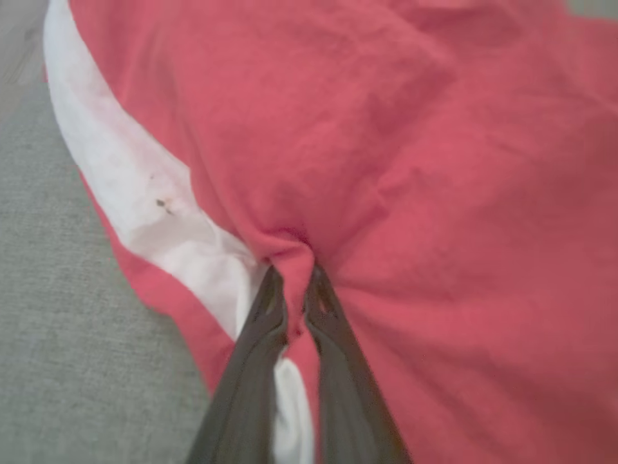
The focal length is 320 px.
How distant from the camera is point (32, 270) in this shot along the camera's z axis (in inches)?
4.17

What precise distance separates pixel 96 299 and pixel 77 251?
0.069ft

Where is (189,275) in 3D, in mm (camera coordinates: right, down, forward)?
(-37, 13, 95)

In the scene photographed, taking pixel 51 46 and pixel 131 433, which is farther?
pixel 51 46

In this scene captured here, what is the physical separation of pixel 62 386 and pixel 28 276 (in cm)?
4.3

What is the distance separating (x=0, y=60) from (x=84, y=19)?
0.820m

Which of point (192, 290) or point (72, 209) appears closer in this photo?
point (192, 290)

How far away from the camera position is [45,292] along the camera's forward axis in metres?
0.103

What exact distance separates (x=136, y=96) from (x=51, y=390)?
0.359ft

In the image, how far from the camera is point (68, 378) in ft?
0.302

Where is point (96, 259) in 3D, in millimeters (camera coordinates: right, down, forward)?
(-75, 10, 107)

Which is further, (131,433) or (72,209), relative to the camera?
(72,209)

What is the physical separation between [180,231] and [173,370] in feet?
0.145

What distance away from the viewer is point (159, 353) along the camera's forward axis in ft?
0.311

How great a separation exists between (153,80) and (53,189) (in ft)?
0.193

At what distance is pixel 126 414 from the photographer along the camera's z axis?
8.8 cm

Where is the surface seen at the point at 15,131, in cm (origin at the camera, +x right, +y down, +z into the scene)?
(-13.3, -4.6, 13.4)

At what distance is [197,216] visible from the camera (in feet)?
0.341

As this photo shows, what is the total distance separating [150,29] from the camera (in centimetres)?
12.6

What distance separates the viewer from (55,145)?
128 millimetres

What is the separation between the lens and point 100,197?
111 millimetres
